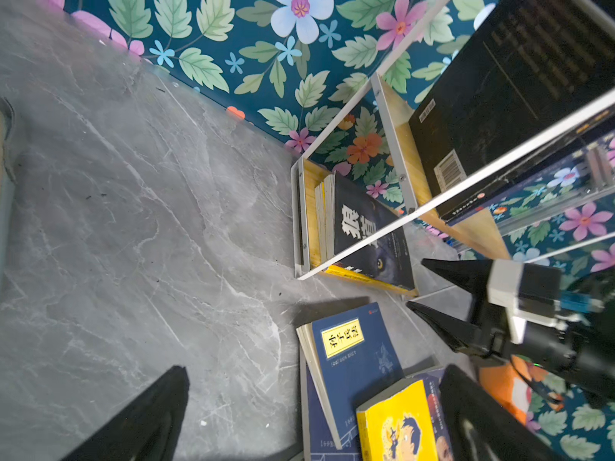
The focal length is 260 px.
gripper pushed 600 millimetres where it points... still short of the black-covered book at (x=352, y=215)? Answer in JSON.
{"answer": false}
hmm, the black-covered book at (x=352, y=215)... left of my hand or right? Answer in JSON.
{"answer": "right"}
